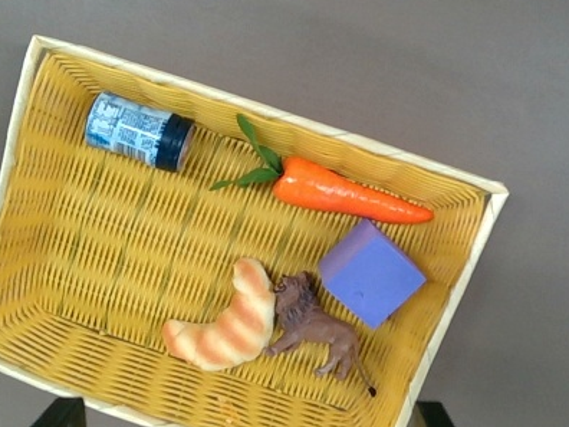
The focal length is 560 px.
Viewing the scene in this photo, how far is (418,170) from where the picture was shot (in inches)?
17.14

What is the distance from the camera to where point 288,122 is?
42.8 centimetres

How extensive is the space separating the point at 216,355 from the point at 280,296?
78mm

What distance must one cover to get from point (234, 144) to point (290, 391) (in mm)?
241

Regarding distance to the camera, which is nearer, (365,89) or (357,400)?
(365,89)

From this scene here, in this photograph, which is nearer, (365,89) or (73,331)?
(365,89)

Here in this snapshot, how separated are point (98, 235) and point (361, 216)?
0.241 metres

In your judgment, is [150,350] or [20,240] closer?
[20,240]

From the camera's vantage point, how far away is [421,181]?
45.4cm

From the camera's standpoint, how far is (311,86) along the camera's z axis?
0.486 m

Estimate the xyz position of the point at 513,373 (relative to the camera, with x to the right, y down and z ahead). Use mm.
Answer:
(220, 153, 530)

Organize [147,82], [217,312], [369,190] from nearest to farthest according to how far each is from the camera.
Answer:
[147,82], [369,190], [217,312]

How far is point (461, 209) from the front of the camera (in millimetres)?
465

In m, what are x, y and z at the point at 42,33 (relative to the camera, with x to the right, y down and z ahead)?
(-0.211, -0.157, 0.485)

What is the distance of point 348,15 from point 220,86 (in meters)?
0.126

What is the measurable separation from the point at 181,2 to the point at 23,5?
138mm

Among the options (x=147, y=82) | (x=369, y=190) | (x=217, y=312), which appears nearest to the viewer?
(x=147, y=82)

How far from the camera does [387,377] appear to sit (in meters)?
0.506

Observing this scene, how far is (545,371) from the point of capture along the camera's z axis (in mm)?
529

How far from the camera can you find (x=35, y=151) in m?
0.463

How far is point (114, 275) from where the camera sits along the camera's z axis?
52.3 cm

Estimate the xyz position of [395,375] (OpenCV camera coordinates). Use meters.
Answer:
(0.099, 0.144, 0.491)

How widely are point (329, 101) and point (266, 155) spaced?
75 mm
